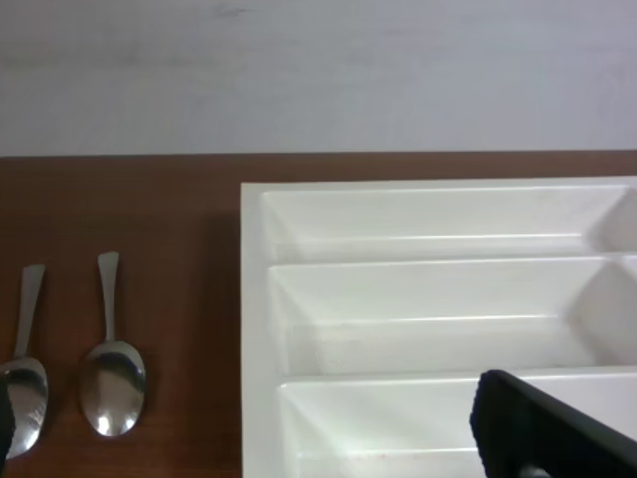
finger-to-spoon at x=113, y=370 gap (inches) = 9.0
